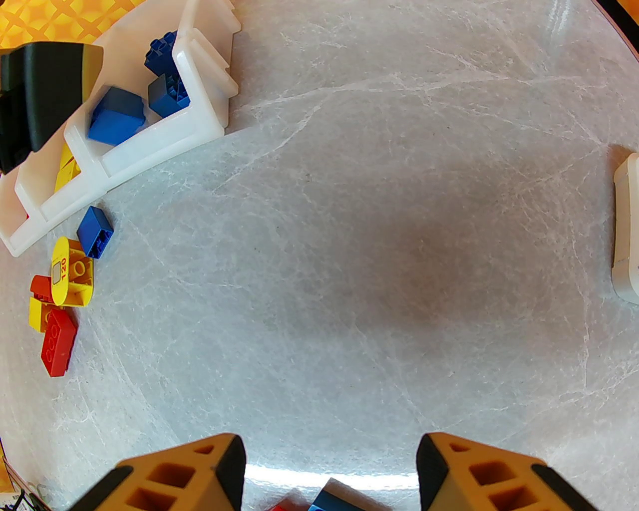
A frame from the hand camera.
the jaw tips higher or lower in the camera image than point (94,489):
Higher
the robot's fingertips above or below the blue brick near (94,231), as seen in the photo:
Below
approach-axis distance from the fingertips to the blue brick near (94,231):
16.8 centimeters
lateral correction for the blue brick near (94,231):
Left
